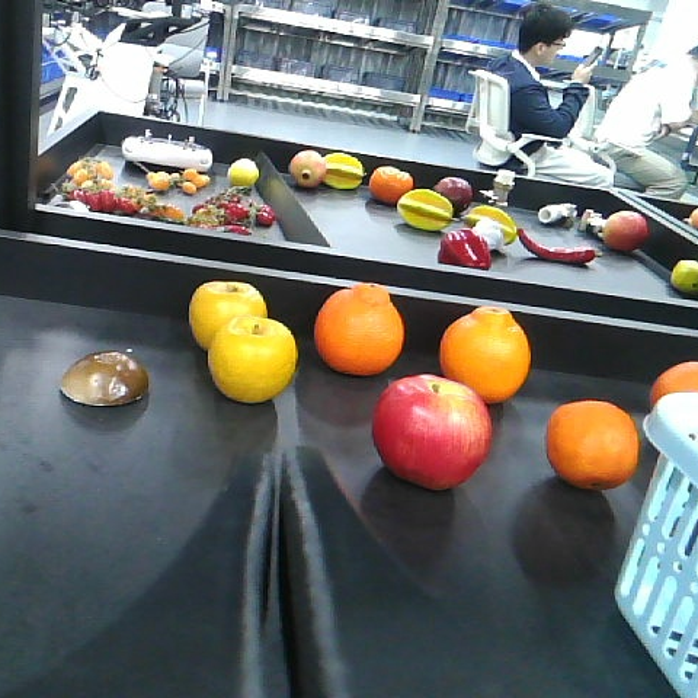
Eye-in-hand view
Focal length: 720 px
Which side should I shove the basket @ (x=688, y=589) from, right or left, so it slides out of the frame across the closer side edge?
left
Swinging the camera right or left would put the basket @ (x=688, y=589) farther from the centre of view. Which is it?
left
